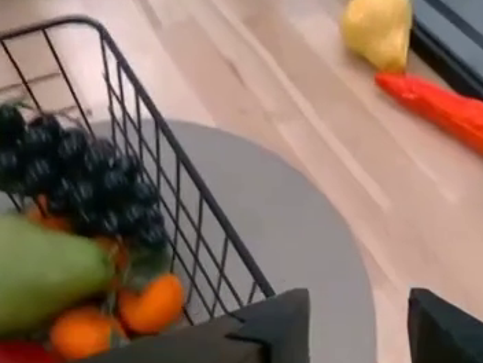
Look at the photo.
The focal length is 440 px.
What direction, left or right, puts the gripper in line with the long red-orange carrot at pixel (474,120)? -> right
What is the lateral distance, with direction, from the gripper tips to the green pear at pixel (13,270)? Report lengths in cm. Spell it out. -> left by eighteen centimetres
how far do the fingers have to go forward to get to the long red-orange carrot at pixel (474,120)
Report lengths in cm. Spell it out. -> thirty-four centimetres
